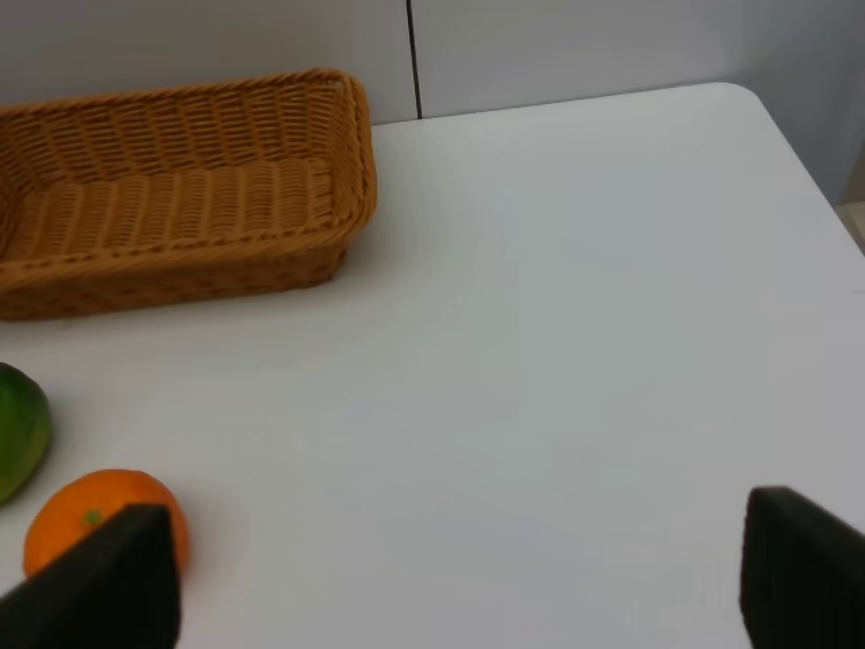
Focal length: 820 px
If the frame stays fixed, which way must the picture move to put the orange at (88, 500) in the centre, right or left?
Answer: Right
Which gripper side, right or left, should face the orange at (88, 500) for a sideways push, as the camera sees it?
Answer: Left
